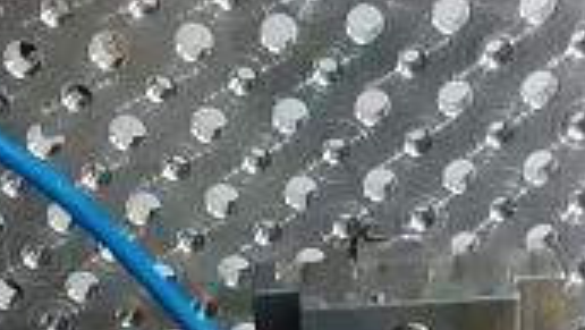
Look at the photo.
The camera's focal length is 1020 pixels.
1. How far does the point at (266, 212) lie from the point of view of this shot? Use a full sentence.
The picture puts the point at (266, 212) at a depth of 256 mm.
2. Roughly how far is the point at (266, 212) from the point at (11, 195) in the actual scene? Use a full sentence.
distance from the point at (266, 212) to the point at (11, 195) is roughly 63 mm
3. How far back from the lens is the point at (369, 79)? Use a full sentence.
The distance between the lens and the point at (369, 79) is 243 mm.
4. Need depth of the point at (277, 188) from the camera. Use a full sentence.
Seen from the camera, the point at (277, 188) lies at a depth of 253 mm.
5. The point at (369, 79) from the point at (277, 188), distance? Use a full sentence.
The distance from the point at (369, 79) to the point at (277, 188) is 35 mm.
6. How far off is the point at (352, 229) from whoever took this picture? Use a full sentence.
The point at (352, 229) has a depth from the camera of 257 mm.
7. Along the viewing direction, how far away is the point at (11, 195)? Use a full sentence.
Seen from the camera, the point at (11, 195) lies at a depth of 257 mm.
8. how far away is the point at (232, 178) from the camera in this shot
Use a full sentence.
In camera coordinates, the point at (232, 178) has a depth of 253 mm.
